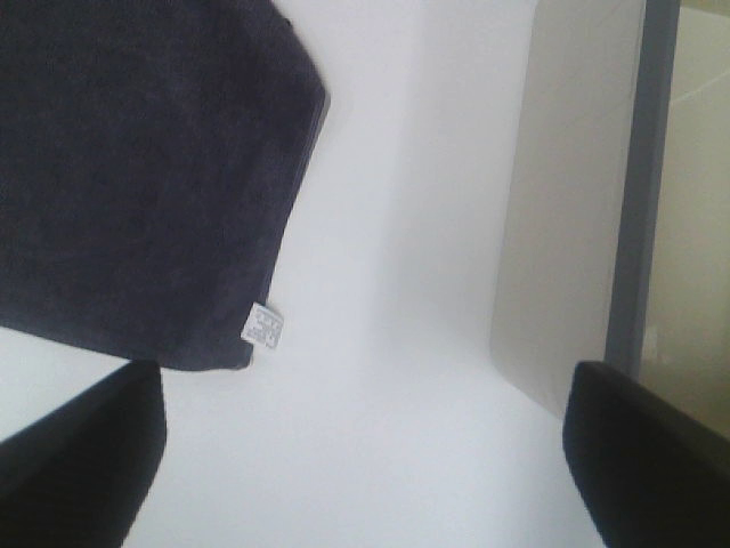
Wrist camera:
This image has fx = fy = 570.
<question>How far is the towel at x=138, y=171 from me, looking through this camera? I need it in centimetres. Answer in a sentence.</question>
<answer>The z-distance from the camera to the towel at x=138, y=171 is 37.4 centimetres.</answer>
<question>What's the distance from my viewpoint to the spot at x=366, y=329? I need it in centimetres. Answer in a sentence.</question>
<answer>The camera is separated from the spot at x=366, y=329 by 38.2 centimetres.</answer>
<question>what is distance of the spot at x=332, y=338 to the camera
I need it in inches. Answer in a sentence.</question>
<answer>The depth of the spot at x=332, y=338 is 14.9 inches.</answer>
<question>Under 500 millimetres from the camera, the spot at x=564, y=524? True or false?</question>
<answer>true</answer>
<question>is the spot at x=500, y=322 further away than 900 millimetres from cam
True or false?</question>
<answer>false</answer>
